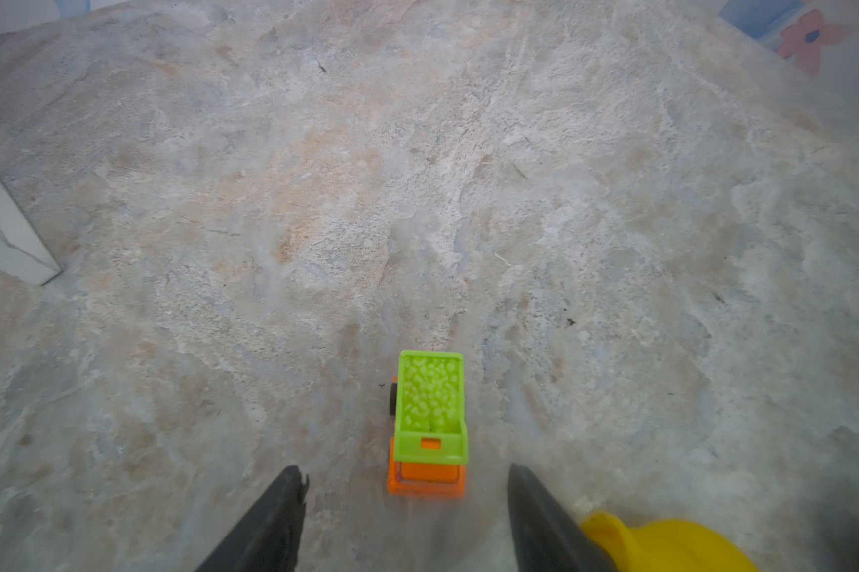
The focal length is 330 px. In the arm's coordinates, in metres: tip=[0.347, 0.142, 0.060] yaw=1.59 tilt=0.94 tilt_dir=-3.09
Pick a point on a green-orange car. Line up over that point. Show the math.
Green-orange car: at (429, 405)
Where the gripper would land: (404, 482)
Error right in the image ≈ 0.009 m
Error up in the image ≈ 0.023 m
Image right, in the arm's axes = (cos(yaw), sin(yaw)) = (cos(1.59), sin(1.59)) = (-0.019, 1.000)
Image up, in the arm's axes = (-sin(yaw), cos(yaw)) = (-1.000, -0.019)
Move = error right · image right + error up · image up = 0.009 · (-0.019, 1.000) + 0.023 · (-1.000, -0.019) = (-0.023, 0.009) m
New position = tip + move = (0.347, 0.142) + (-0.023, 0.009) = (0.324, 0.151) m
Length of the move = √((-0.023)² + 0.009²) = 0.025 m
Lined up before moving (within 0.02 m)? 0.025 ≥ 0.02, so no
